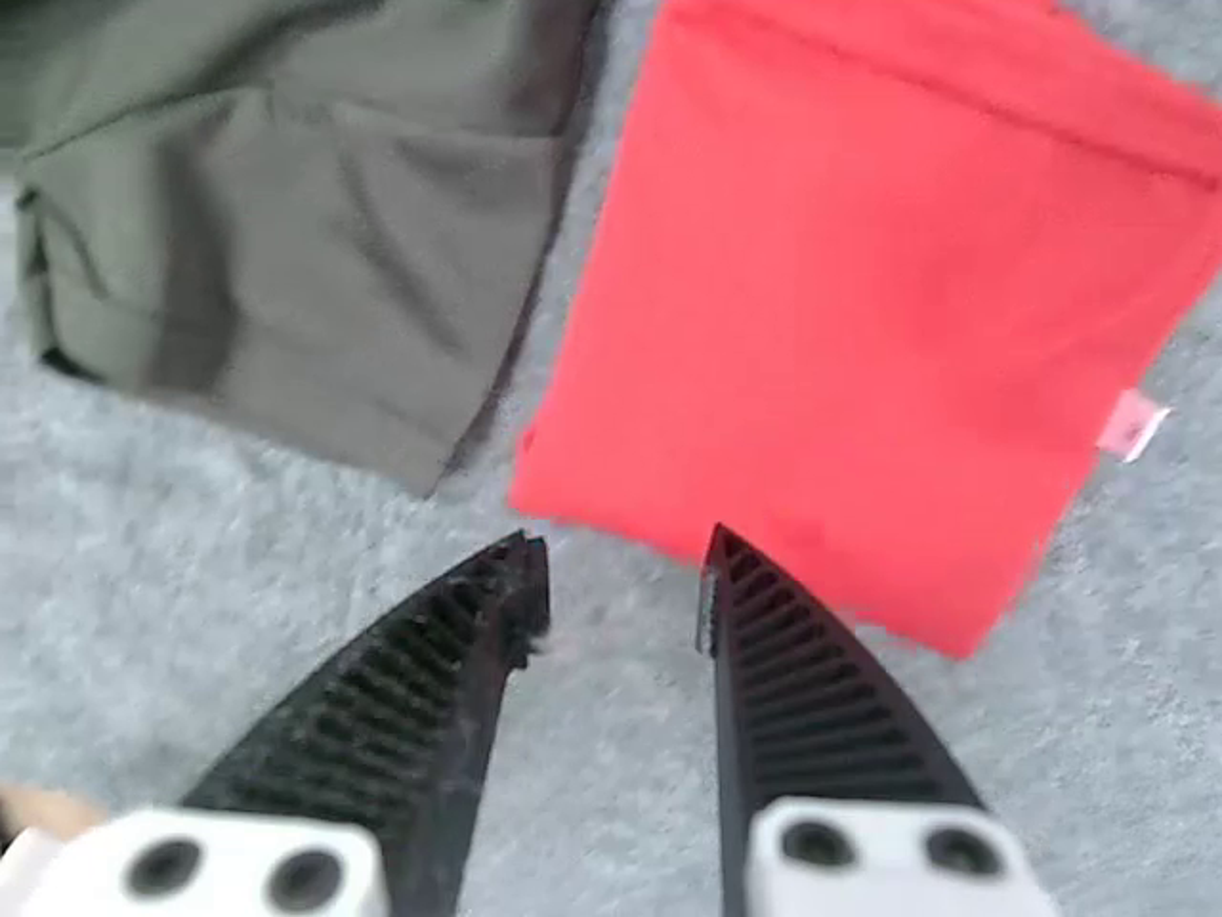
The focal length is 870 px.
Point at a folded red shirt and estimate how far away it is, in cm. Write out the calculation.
Location: (877, 289)
Endpoints: (607, 196), (1140, 374)
Apparent size = √((1140 − 607)² + (374 − 196)²) = 562 px
Real size ≈ 14.3 cm
Distance = focal length × real size ÷ apparent size = 870 × 14.3 ÷ 562 = 22.1 cm
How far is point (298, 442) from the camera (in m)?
0.239
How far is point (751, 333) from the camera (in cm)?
22.3
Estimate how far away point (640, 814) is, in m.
0.294
